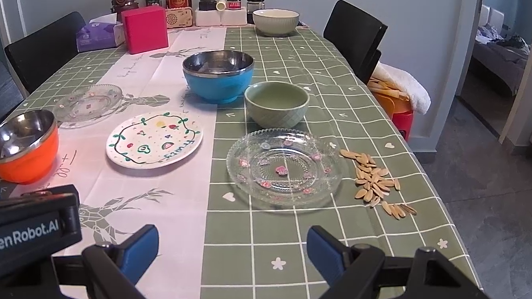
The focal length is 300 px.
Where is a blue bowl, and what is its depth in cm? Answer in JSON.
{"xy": [219, 77], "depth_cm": 46.9}
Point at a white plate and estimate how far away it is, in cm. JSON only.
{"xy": [150, 141], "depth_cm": 43.1}
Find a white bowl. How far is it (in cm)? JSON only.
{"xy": [274, 22], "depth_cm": 82.9}
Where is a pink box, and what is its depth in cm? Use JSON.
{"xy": [146, 26], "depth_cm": 75.3}
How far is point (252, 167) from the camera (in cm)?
38.5
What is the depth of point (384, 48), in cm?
113.5
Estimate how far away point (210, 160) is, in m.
0.404
